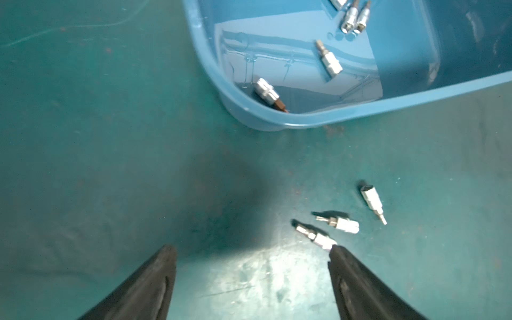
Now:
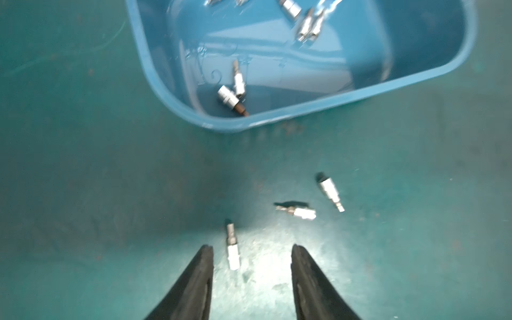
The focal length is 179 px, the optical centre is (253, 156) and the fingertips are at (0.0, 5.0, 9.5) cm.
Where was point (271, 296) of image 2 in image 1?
[307, 317]
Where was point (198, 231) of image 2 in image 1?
[228, 243]
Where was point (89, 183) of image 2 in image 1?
[102, 182]
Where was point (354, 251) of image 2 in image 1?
[395, 267]
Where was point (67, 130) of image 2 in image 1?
[77, 117]
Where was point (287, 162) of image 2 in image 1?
[327, 167]
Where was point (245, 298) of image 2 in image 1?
[279, 319]
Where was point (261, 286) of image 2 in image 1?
[297, 306]
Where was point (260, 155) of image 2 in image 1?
[298, 158]
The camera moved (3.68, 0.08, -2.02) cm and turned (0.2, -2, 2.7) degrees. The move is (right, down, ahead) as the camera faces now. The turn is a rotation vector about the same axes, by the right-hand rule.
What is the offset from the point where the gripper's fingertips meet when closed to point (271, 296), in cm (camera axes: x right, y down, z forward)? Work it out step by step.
Same point in image 1: (307, 317)
Lens distortion: small
Corrected for the turn = (307, 317) rotated by (-0.2, 2, -2.7) degrees = (322, 317)
Disparity in x = 322 - 271 = 51 px
Pixels from centre = 322 - 253 = 69 px
Depth = (focal length * move right - pixels from centre * move ahead) / disparity = (179 * 3.68 - 69 * (-2.02)) / 51 = (658.72 - (-139.38)) / 51 = 798.1 / 51 = 15.6 cm
Right of the camera ~ 1.6 cm
Down from the camera ~ 11.5 cm
From the fingertips = (right, down, depth) - fingertips = (1.6, 11.5, 15.6) - (0.0, 5.0, 9.5) = (1.6, 6.5, 6.1) cm
Between the fingers? no
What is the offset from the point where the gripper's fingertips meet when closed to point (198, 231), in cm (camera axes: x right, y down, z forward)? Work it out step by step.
Same point in image 1: (228, 243)
Lens distortion: small
Corrected for the turn = (228, 243) rotated by (-0.2, 2, -2.7) degrees = (238, 244)
Disparity in x = 238 - 198 = 40 px
Pixels from centre = 238 - 253 = -15 px
Depth = (focal length * move right - pixels from centre * move ahead) / disparity = (179 * 3.68 - (-15) * (-2.02)) / 40 = (658.72 - 30.3) / 40 = 628.42 / 40 = 15.7 cm
Right of the camera ~ -4.8 cm
Down from the camera ~ 6.2 cm
From the fingertips = (right, down, depth) - fingertips = (-4.8, 6.2, 15.7) - (0.0, 5.0, 9.5) = (-4.8, 1.2, 6.2) cm
Between the fingers? no
